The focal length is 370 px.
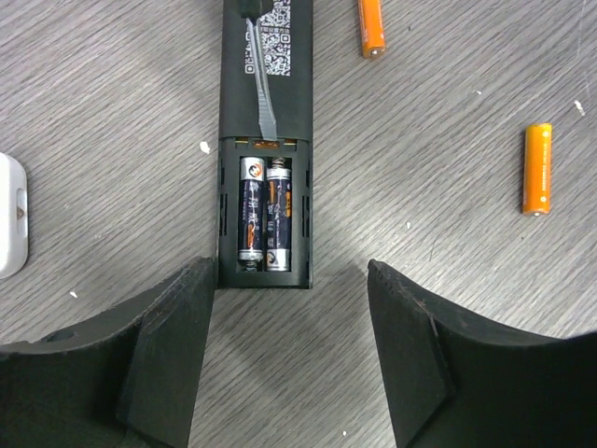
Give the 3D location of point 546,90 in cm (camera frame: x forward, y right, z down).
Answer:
(18.3, 12.5, -6.9)

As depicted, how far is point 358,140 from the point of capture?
168 mm

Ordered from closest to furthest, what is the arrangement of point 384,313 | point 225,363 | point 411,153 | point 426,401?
point 426,401 → point 384,313 → point 225,363 → point 411,153

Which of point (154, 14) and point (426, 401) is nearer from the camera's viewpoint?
point (426, 401)

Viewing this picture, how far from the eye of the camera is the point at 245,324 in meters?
0.152

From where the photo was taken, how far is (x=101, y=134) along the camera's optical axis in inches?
6.12

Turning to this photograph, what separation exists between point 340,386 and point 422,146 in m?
0.114

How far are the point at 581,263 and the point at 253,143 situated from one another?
16.4 centimetres

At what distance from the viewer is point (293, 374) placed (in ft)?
0.498

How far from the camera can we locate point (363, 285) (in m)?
0.160

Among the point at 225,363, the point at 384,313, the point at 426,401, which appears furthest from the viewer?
the point at 225,363

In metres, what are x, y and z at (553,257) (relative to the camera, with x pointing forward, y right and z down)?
(0.172, 0.120, 0.015)

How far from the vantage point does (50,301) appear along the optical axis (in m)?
0.145

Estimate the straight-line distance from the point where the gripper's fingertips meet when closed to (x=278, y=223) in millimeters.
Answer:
20

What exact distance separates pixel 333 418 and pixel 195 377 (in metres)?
0.064

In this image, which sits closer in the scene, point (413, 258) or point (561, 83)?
point (413, 258)

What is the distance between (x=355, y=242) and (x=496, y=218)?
6.9cm

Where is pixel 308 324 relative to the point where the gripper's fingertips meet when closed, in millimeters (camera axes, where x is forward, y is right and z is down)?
(6, 7, 23)

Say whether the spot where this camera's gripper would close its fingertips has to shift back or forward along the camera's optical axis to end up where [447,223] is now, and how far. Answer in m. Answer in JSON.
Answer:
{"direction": "forward", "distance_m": 0.019}

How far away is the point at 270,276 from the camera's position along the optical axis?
0.485 feet

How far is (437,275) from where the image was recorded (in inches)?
6.46

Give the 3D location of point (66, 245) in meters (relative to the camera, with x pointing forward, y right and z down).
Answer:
(0.148, -0.095, 0.008)

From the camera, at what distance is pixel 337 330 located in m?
0.156

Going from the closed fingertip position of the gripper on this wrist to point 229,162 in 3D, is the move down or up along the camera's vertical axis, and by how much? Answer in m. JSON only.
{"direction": "up", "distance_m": 0.044}

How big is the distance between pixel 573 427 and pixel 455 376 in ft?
0.082

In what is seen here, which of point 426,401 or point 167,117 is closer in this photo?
point 426,401

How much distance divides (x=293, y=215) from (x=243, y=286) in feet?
0.115
